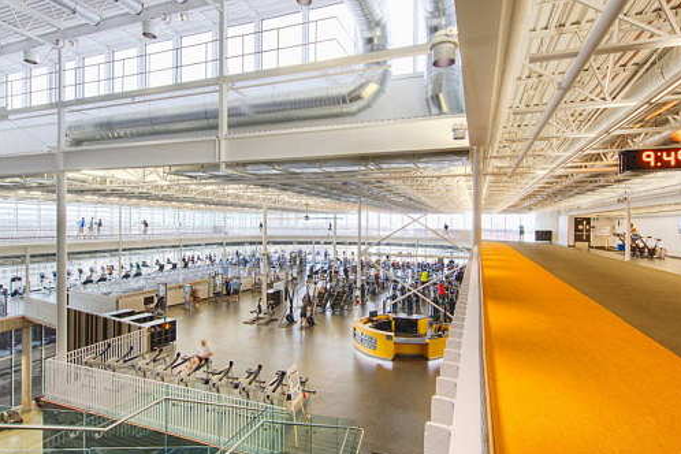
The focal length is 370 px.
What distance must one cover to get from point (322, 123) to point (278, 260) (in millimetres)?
24701

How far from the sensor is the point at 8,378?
11.1m

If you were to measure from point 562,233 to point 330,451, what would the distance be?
89.1 feet

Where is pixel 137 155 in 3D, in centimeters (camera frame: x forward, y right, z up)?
(759, -418, 147)

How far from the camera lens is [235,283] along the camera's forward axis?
69.8 feet

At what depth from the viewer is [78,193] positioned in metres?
14.2

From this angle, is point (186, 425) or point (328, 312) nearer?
point (186, 425)

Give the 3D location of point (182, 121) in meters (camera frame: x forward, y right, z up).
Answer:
(8.74, -3.74, 2.50)

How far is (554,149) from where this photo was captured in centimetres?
780

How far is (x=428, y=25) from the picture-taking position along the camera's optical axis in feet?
19.3

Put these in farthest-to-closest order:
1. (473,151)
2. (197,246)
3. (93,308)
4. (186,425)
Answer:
(197,246) → (93,308) → (186,425) → (473,151)

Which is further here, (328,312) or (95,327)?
(328,312)

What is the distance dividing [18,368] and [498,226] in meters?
41.5

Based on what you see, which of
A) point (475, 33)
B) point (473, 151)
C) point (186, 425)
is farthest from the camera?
point (186, 425)

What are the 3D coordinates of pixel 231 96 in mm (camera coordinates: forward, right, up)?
(9234, -2719, 3252)

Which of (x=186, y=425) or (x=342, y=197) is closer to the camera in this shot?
(x=186, y=425)

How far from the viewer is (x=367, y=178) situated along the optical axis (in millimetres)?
8993

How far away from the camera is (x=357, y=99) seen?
24.5ft

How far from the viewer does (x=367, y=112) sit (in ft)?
26.8

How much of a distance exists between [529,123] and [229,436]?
8.72 meters

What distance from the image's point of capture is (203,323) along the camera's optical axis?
15.2 meters

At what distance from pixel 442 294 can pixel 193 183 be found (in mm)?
11610

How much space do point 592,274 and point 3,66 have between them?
67.4ft
